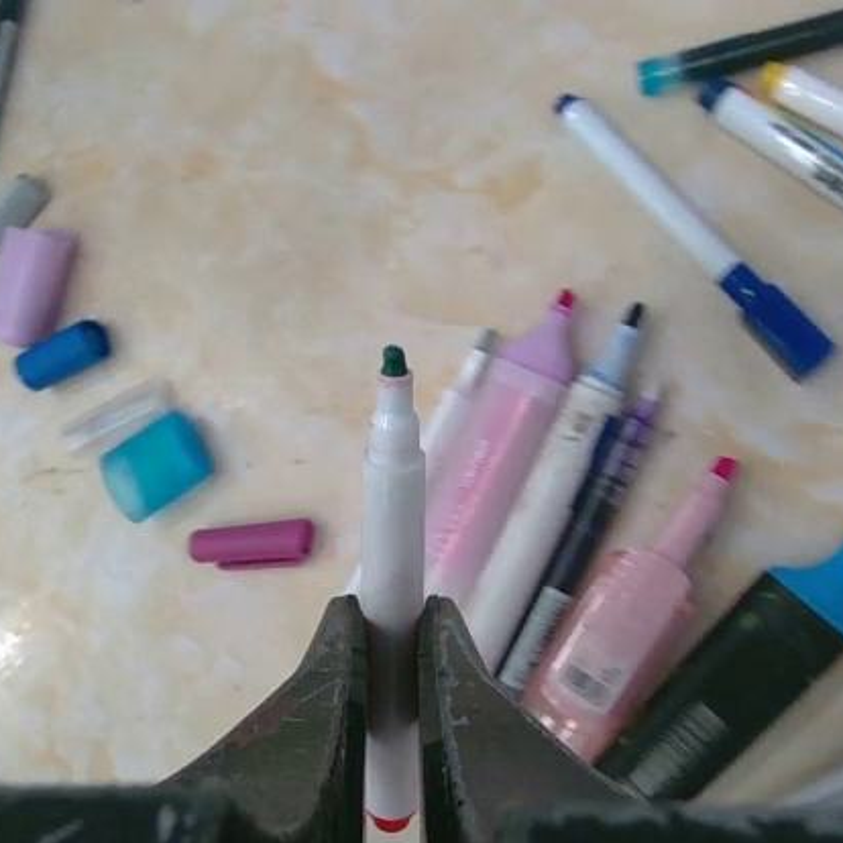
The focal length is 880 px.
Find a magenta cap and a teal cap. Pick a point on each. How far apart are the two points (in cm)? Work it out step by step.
Magenta cap: at (261, 544), depth ≈ 27.3 cm
Teal cap: at (157, 467), depth ≈ 28.3 cm
Difference across the image ≈ 4.3 cm
Depth difference = 28.3 - 27.3 = 1.0 cm
Distance = √(difference across the image² + depth difference²) = √(4.3² + 1.0²) = 4.4 cm
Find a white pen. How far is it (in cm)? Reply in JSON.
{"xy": [391, 477], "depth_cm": 11.8}
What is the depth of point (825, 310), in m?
0.231
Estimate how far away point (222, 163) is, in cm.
29.8
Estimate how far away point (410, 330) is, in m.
0.271
